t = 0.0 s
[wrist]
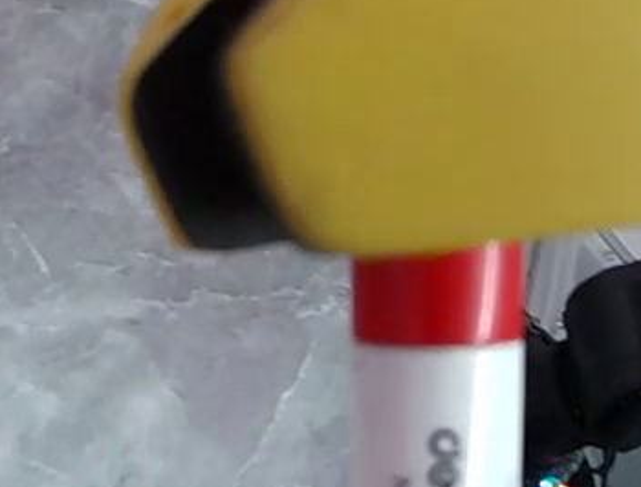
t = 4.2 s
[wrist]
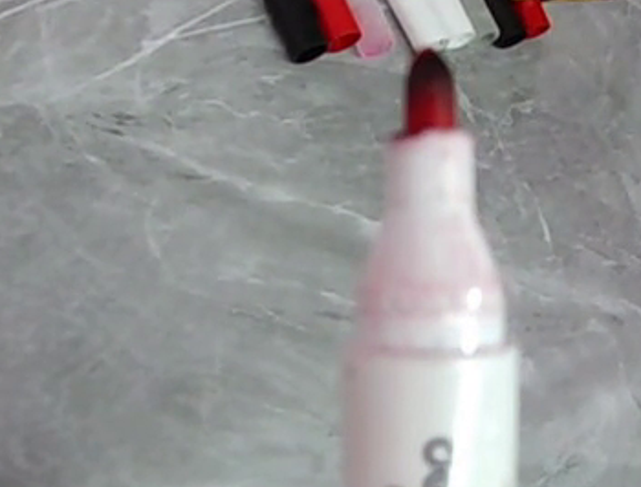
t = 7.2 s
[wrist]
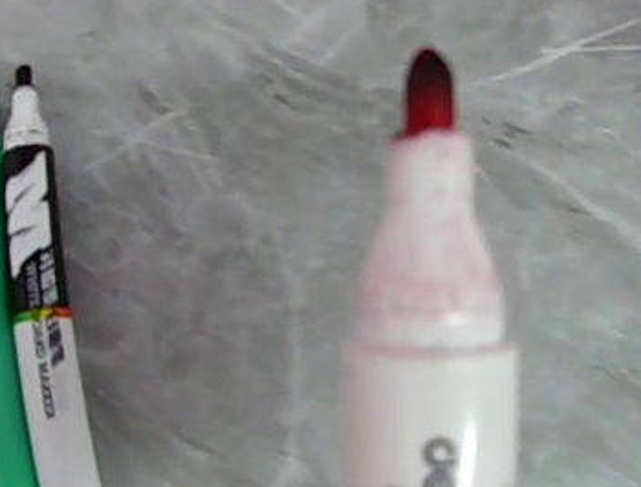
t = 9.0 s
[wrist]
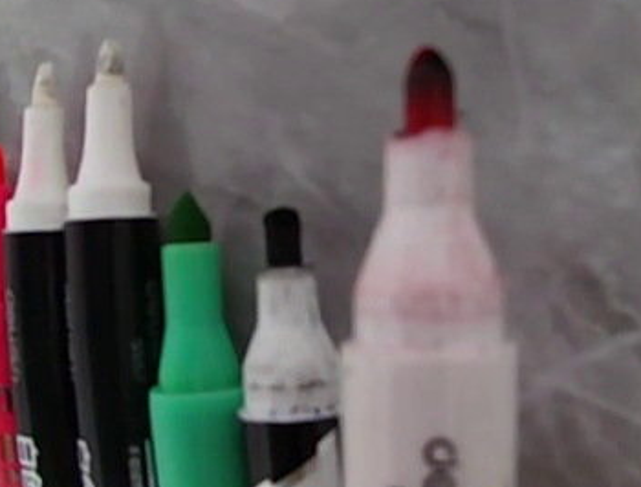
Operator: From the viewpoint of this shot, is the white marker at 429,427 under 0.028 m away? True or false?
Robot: False
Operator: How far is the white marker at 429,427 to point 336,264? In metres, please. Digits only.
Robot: 0.046
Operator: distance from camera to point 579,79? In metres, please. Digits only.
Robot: 0.089
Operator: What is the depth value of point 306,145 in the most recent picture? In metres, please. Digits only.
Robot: 0.105
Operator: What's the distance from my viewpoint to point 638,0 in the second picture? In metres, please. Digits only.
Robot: 0.404
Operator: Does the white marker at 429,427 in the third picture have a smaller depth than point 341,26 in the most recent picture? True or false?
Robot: True
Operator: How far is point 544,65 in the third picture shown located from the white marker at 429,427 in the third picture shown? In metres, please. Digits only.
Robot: 0.196
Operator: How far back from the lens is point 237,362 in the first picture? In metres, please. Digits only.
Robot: 0.357
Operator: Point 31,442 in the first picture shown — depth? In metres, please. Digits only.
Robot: 0.273
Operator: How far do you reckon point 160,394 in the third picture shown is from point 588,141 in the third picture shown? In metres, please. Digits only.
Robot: 0.148
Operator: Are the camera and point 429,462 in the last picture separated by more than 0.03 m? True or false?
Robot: True
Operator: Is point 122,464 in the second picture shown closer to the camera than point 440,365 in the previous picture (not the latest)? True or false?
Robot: False
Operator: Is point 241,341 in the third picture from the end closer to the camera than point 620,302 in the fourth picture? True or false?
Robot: False
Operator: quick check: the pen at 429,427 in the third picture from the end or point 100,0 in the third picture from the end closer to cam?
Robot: pen at 429,427 in the third picture from the end
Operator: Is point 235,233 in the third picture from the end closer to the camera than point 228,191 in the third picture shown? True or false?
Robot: False
